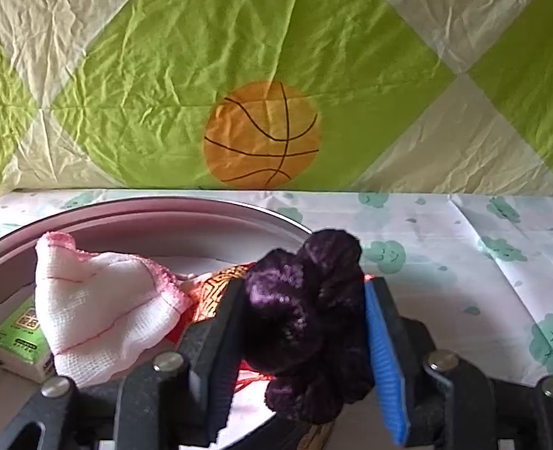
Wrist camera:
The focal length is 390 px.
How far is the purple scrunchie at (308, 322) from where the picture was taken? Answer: ~0.105m
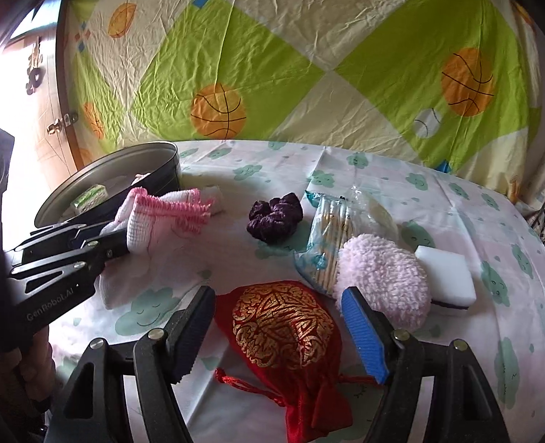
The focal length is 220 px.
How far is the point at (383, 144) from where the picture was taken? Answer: ~0.401m
